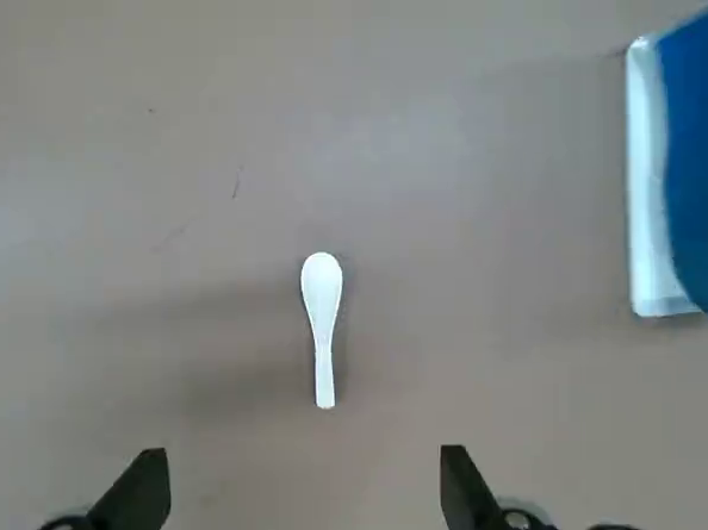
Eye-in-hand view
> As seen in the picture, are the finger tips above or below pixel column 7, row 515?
above
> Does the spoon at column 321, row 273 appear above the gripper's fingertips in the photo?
yes
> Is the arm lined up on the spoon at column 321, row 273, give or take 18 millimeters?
no
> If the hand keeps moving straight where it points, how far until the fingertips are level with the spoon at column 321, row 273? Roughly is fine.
10 inches
